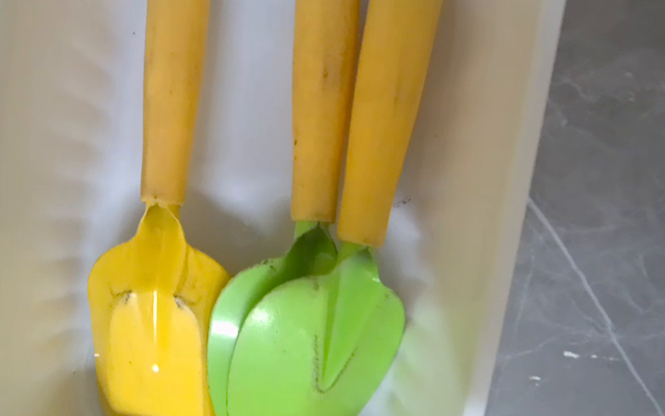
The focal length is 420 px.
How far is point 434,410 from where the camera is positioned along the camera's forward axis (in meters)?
0.147

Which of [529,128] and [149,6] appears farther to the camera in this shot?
[149,6]

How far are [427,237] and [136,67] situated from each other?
140 millimetres

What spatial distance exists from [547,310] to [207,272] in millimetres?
147

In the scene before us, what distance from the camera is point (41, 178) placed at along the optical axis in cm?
14.1

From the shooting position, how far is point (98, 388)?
172mm

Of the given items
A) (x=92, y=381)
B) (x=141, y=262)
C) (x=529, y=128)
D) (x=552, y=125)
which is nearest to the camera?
(x=529, y=128)

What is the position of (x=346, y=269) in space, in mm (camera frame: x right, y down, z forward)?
(4, 21, 156)

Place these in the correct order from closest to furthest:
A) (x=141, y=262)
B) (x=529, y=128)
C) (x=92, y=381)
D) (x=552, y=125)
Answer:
1. (x=529, y=128)
2. (x=141, y=262)
3. (x=92, y=381)
4. (x=552, y=125)

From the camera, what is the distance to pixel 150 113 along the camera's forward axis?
15.3 centimetres

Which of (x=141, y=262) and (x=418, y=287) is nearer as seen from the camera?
(x=141, y=262)

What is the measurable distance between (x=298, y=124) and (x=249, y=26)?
2.10 inches

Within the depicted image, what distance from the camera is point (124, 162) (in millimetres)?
178

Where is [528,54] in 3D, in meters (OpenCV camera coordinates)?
(0.051, -0.038, 0.134)

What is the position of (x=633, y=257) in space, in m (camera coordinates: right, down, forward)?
(0.124, 0.021, 0.209)

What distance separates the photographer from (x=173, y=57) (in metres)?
0.155

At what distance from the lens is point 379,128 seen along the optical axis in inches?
6.15

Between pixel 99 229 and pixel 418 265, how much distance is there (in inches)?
5.43

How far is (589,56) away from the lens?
207mm

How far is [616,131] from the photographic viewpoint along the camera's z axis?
208mm

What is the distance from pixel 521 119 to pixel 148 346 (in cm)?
14.6

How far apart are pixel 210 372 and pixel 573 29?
0.649ft

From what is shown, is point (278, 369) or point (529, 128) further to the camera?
point (278, 369)
